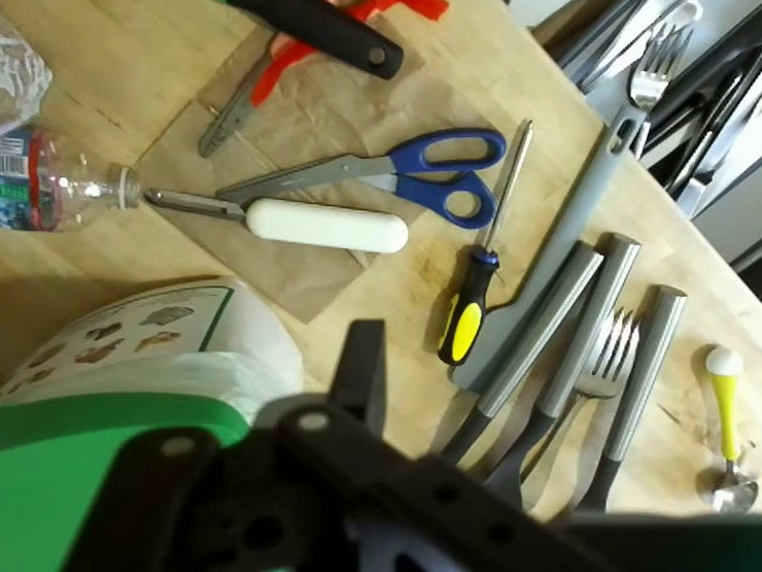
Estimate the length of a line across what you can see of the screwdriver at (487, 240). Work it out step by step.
True span ≈ 19.1 cm
Edges: (451, 365), (522, 123)
Apparent span = √((522 - 451)² + (365 - 123)²) = 252 px
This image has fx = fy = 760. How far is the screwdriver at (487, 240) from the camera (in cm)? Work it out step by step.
Depth = focal length · true span / apparent span = 760 · 19.1 / 252 = 57.6 cm
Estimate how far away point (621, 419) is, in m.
0.641
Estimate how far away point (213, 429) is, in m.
0.366
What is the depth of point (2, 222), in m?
0.483
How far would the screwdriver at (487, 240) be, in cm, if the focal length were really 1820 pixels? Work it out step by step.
Depth = focal length · true span / apparent span = 1820 · 19.1 / 252 = 137.9 cm
